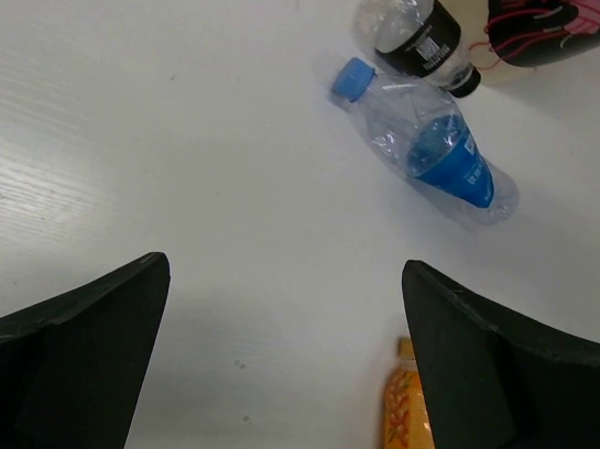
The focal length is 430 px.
Q1. Answer left or right: which side of the blue cap at pixel (352, 81) is the hand on in the photo?
A1. Left.

Q2. Which side of the blue-capped bottle at pixel (418, 132) are the jaws on in the picture, left or right?
A2. Left.

Q3. Which sideways move, left or right, gets the gripper away from the short orange bottle at pixel (408, 448)?
A3. Left.

